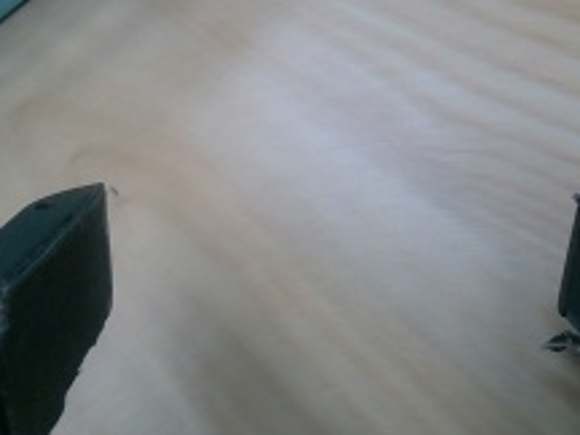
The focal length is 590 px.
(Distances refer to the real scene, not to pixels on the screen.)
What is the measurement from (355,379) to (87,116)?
99 mm

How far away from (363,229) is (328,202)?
0.01m

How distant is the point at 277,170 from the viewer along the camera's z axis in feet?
0.44

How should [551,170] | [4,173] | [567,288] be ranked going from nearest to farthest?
[567,288] < [551,170] < [4,173]

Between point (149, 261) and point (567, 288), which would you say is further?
point (149, 261)

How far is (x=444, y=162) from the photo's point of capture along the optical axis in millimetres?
127

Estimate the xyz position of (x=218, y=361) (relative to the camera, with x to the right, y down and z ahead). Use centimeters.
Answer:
(-1.4, 2.8, 11.7)

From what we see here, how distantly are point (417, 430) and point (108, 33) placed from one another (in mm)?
136

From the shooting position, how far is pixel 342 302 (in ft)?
0.39

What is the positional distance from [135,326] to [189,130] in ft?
0.17

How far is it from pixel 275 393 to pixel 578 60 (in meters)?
0.10

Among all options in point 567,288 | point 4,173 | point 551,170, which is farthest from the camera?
point 4,173

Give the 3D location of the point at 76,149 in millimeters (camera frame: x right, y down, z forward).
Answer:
(-56, -18, 150)

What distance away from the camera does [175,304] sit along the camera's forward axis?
0.12 metres

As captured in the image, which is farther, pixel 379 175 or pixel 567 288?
pixel 379 175

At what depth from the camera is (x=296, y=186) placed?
13.2cm

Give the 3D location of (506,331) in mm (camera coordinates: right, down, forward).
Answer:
(40, 21, 109)

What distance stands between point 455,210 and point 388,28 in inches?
2.16

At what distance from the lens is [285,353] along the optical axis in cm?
11.5

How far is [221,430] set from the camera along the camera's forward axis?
111mm

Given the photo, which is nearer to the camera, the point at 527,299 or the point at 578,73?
the point at 527,299

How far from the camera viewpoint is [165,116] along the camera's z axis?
0.490 feet

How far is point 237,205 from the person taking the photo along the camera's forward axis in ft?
0.43
